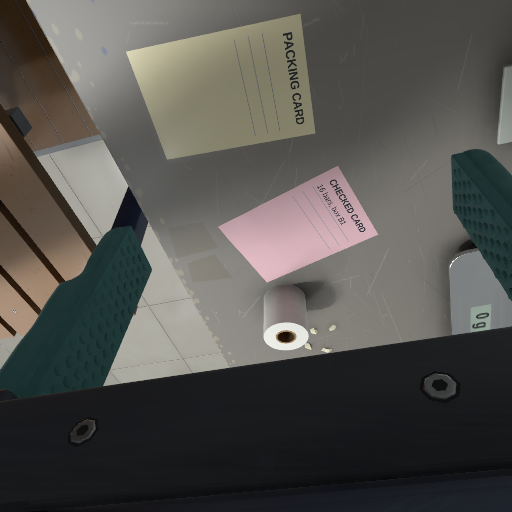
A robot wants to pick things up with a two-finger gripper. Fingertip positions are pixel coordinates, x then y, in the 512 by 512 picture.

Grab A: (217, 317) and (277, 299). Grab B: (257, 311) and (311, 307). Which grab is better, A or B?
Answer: B

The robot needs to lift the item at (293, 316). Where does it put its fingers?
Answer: [[255, 317], [316, 315]]

